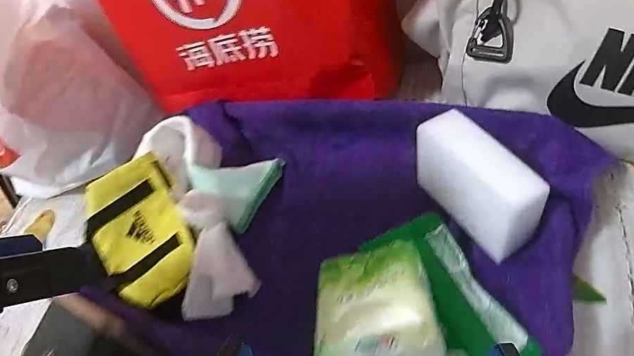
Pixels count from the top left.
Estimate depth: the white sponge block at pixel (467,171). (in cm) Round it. I'd say 23 cm.
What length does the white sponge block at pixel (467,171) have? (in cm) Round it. Approximately 9 cm.
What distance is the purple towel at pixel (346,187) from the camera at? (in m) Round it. The camera is 0.31 m from the purple towel at pixel (346,187).
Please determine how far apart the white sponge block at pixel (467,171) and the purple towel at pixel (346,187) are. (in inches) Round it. I get 4 in.
